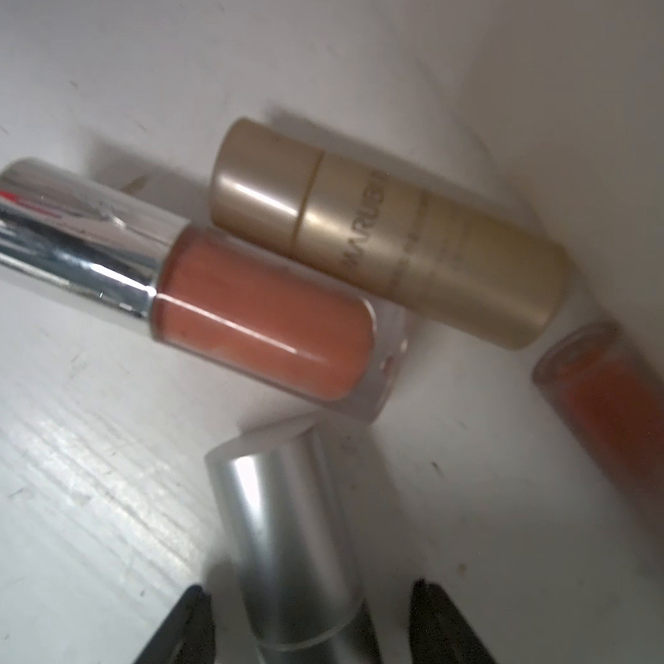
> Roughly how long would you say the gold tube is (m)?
close to 0.065 m
